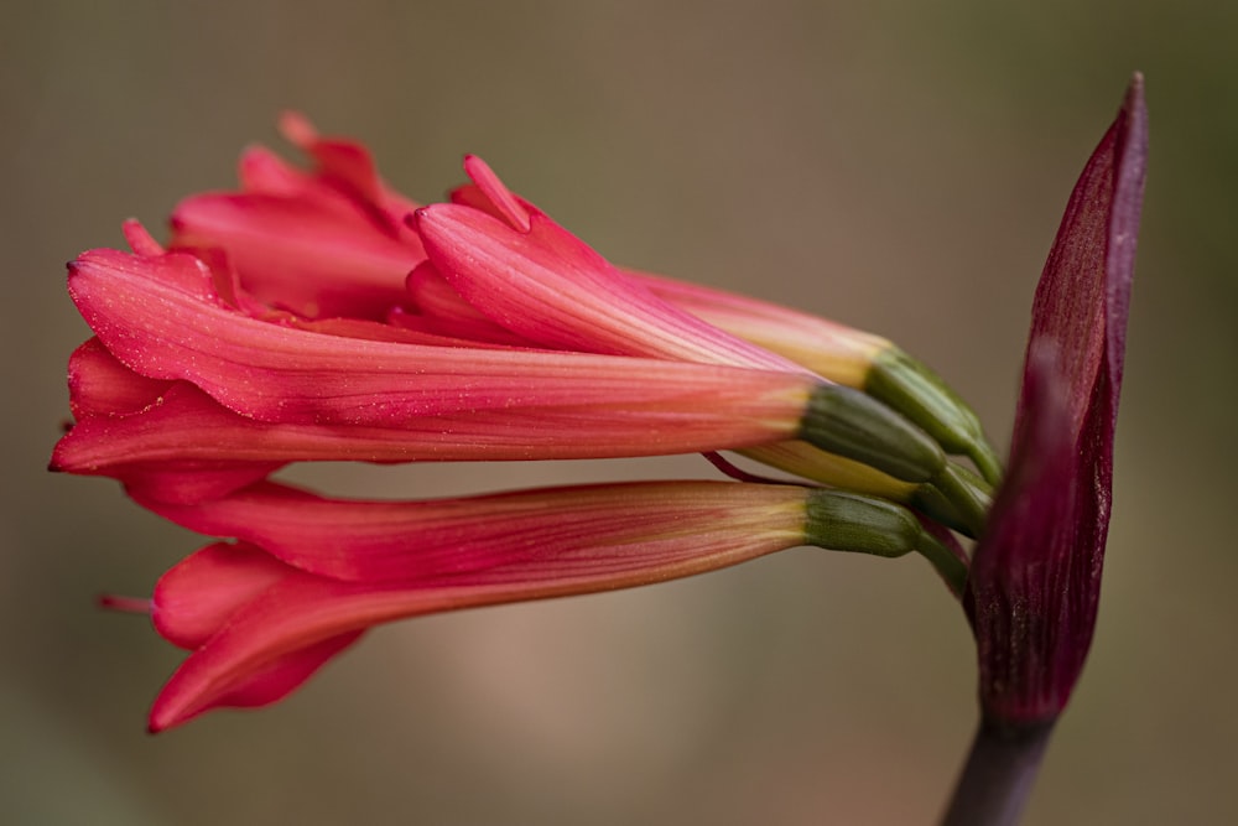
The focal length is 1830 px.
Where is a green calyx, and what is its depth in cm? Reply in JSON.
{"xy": [893, 451], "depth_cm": 9.4}
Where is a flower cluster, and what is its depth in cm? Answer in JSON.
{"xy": [468, 383], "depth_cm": 9.2}
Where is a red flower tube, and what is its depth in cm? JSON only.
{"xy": [461, 562], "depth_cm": 9.7}
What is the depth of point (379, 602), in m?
0.097
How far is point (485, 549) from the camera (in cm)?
9.7
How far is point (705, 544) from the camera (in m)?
0.097
